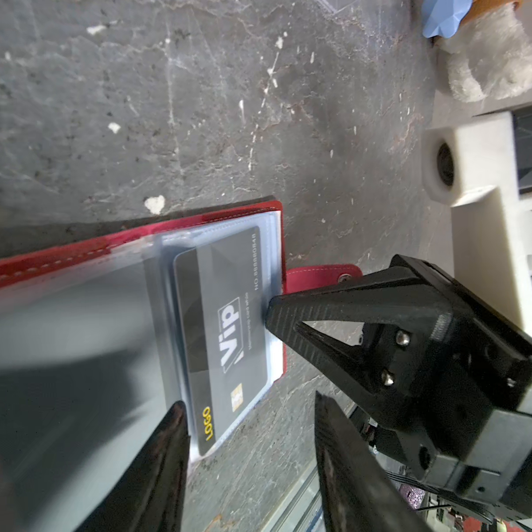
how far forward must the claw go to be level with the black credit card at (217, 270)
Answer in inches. around 1.9 inches
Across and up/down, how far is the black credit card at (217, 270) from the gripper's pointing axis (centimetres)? 1.4 centimetres to the left and 2.5 centimetres up
